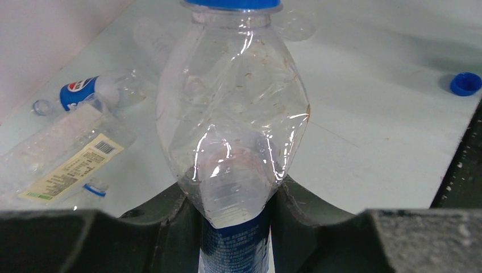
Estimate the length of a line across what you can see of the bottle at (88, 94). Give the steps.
Real span: about 21.5 cm
Edges: (32, 106), (141, 84)
Span in pixels = sqrt((141 - 32)^2 + (106 - 84)^2) = 111 px
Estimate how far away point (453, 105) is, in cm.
31.6
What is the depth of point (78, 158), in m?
0.345
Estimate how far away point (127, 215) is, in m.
0.073
